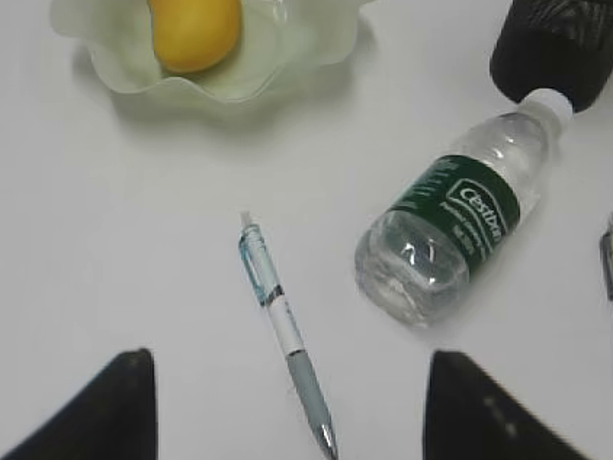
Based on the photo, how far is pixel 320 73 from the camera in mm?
504

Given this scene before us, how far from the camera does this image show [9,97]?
0.469 metres

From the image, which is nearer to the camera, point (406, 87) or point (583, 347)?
point (583, 347)

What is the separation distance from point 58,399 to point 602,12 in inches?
14.61

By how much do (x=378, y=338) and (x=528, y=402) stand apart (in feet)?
0.266

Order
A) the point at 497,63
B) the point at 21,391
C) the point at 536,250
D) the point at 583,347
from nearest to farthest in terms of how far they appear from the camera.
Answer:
1. the point at 21,391
2. the point at 583,347
3. the point at 536,250
4. the point at 497,63

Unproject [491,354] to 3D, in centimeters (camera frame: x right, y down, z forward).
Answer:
(9.9, 6.7, 39.0)

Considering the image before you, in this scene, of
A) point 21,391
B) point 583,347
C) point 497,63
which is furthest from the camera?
point 497,63

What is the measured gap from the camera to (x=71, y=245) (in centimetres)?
40.8

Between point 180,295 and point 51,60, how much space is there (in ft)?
0.697

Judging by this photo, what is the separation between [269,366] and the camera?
376mm

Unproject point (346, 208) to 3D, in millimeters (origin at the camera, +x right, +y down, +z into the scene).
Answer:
(24, -13, 438)

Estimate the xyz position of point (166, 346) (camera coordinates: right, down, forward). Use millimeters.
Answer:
(-74, 62, 378)

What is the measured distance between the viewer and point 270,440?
354mm

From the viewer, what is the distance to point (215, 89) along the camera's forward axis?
488 mm

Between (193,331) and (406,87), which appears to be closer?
(193,331)

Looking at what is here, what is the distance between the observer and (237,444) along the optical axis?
35.2cm

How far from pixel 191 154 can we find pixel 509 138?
19.3 centimetres

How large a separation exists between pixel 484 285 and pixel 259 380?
14.1 centimetres

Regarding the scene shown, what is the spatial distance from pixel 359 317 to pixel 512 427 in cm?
30.5

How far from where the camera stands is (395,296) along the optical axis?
0.384 meters

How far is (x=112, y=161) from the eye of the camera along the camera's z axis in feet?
1.461
